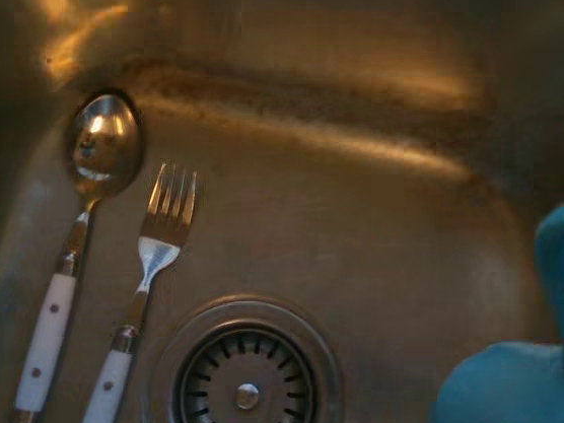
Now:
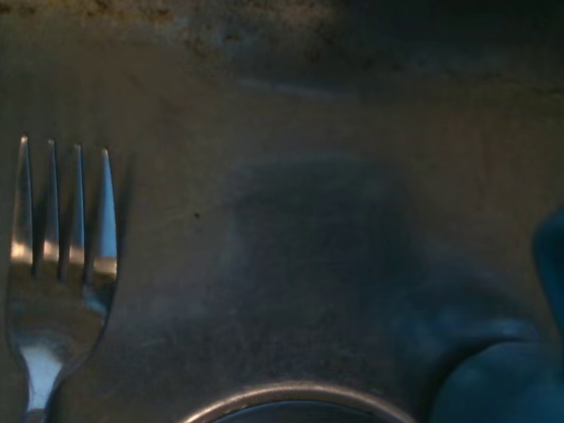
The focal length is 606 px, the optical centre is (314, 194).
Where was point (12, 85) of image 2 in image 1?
[159, 143]
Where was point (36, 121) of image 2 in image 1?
[166, 159]
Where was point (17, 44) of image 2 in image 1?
[164, 126]
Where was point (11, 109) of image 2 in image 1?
[157, 153]
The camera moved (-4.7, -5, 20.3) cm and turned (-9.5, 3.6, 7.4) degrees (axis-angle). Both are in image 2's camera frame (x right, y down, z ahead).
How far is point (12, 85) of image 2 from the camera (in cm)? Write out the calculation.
Match in image 1: (159, 143)
Lens distortion: small
Corrected for the turn = (159, 143) rotated by (9.5, -3.6, -7.4) degrees = (101, 62)
Disparity in x = 101 - 12 = 89 px
Pixels from centre = 101 - 314 = -213 px
Depth = (focal length × move right - pixels from centre × move ahead) / disparity = (606 × (-4.7) - (-213) × 20.3) / 89 = (-2848.2 - (-4323.9)) / 89 = 1475.7 / 89 = 16.6 cm
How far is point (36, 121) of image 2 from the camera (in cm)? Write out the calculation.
Match in image 1: (166, 159)
Lens distortion: small
Corrected for the turn = (166, 159) rotated by (9.5, -3.6, -7.4) degrees = (111, 78)
Disparity in x = 111 - 36 = 75 px
Pixels from centre = 111 - 314 = -203 px
Depth = (focal length × move right - pixels from centre × move ahead) / disparity = (606 × (-4.7) - (-203) × 20.3) / 75 = (-2848.2 - (-4120.9)) / 75 = 1272.7 / 75 = 17.0 cm
